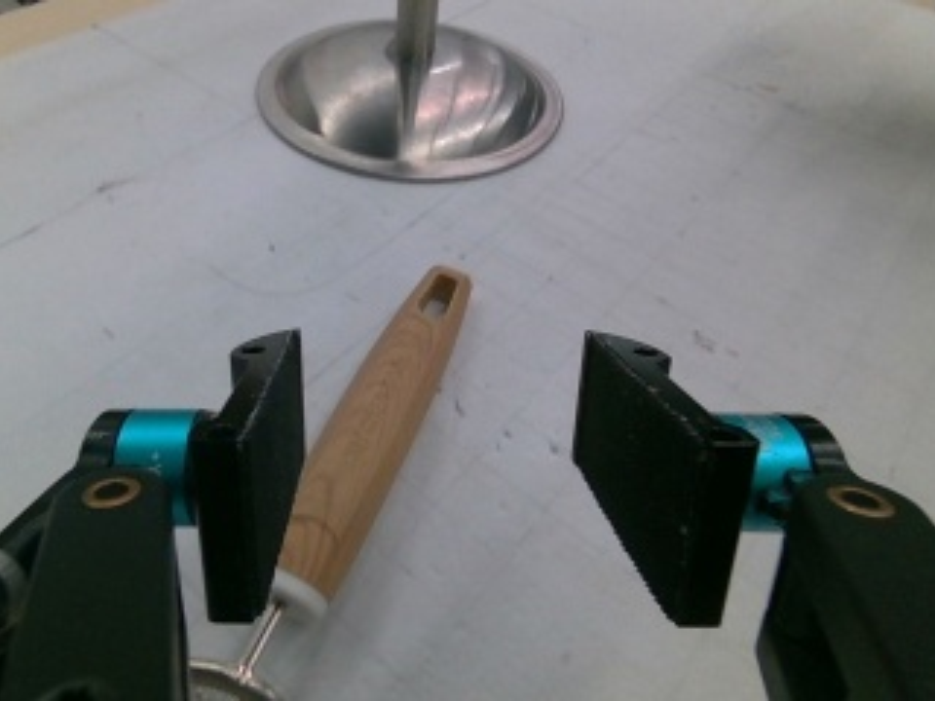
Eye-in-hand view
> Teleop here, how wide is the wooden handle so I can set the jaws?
Roughly 2.2 centimeters
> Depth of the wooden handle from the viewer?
Roughly 16.2 centimeters
